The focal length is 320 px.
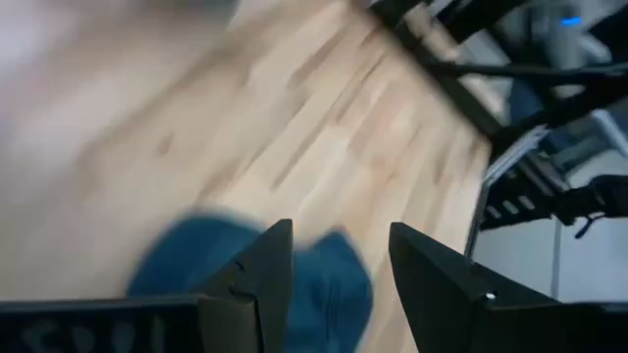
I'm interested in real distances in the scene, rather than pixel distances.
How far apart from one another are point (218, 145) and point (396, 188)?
0.928 ft

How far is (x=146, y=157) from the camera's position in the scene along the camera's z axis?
1.098 ft

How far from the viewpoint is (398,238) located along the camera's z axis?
95mm

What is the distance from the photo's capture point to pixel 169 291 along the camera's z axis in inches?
11.00

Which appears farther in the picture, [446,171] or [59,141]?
[446,171]

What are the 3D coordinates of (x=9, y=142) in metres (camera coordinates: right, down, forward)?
(-0.274, -0.033, 0.280)

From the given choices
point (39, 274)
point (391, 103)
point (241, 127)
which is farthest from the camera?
point (391, 103)

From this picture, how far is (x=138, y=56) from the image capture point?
367 millimetres

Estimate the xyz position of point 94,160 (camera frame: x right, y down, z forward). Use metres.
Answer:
(-0.218, -0.019, 0.309)

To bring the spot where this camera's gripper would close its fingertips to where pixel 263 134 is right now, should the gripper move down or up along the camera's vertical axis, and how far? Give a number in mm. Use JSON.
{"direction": "up", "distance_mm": 78}

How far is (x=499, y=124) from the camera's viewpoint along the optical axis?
71.0 cm

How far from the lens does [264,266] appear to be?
72 millimetres

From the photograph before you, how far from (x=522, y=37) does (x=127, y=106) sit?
36.80 inches

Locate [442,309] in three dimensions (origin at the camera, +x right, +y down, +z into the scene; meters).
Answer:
(0.028, 0.029, 0.072)

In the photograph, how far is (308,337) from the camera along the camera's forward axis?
0.918 feet

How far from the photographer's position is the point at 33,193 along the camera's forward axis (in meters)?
0.277

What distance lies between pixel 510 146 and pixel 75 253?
29.69 inches

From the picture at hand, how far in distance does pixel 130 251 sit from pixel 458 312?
31.4cm

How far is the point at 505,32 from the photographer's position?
814mm

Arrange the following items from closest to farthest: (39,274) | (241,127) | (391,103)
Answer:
1. (39,274)
2. (241,127)
3. (391,103)

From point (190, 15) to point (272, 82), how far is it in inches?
5.36

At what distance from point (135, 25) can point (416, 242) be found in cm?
43.0

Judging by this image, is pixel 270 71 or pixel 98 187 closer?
pixel 98 187

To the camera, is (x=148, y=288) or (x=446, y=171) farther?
(x=446, y=171)

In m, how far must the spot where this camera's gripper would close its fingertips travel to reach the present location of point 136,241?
0.271

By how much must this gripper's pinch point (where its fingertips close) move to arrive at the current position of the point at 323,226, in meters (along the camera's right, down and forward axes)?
(-0.002, 0.043, 0.305)

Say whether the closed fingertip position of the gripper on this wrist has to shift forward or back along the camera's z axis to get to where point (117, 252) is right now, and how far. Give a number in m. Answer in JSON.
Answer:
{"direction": "forward", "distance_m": 0.184}
